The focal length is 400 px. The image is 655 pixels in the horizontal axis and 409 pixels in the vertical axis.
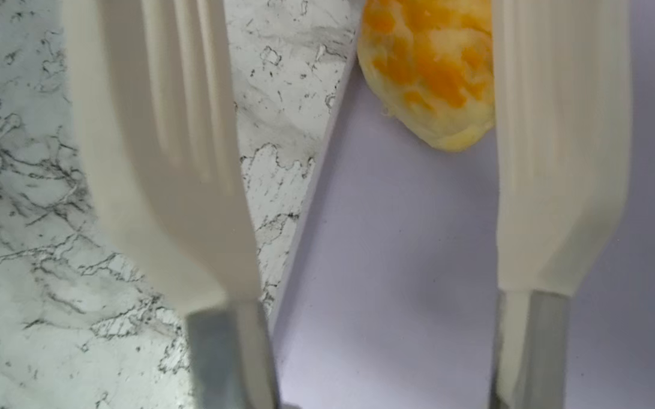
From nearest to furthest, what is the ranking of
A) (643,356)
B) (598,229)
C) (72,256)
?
(598,229) < (643,356) < (72,256)

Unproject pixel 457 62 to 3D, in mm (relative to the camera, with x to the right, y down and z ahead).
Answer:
(42, -42, 123)

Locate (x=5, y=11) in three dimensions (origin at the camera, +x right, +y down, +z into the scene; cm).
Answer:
(-13.6, -7.8, 20.7)

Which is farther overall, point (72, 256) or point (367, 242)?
point (72, 256)

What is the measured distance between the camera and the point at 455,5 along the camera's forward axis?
12.5 cm

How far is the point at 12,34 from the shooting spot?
206 mm

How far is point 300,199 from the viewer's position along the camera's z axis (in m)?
0.176

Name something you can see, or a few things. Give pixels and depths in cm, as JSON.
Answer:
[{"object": "small golden pastry", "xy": [435, 56], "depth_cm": 12.5}]

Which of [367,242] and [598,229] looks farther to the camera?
[367,242]

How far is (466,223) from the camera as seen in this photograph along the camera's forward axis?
0.523 feet

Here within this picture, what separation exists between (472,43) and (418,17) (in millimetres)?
19

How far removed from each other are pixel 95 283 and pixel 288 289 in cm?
8.1

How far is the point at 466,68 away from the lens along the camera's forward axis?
0.122 m

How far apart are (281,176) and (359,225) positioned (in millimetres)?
39

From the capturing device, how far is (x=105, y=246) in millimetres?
190

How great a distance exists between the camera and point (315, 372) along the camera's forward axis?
0.548 feet

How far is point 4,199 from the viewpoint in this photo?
20.0 centimetres

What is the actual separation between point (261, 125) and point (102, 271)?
0.288ft
